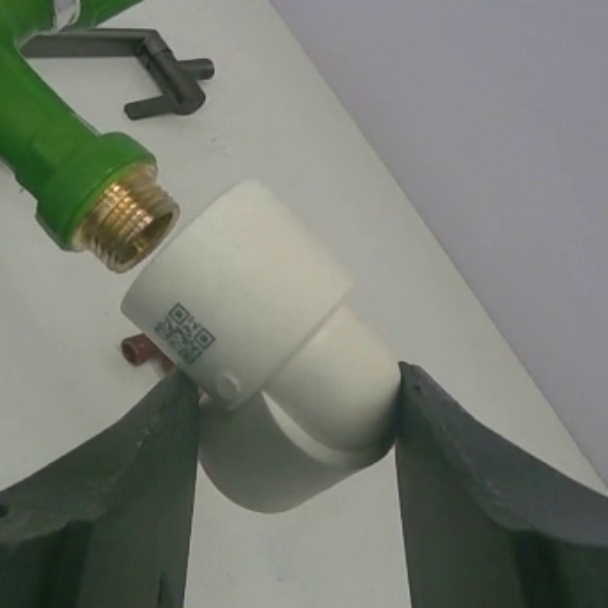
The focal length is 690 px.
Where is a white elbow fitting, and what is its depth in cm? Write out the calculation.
Pixel: (241, 300)
Edge pixels: (194, 220), (335, 481)
Apparent size = sqrt((335 - 194)**2 + (481 - 220)**2) = 297 px
Real size ~ 5.8 cm
Depth = focal length * real size / apparent size = 690 * 5.8 / 297 = 13.5 cm
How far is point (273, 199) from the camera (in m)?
0.140
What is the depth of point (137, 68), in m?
0.630
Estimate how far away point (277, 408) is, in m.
0.132
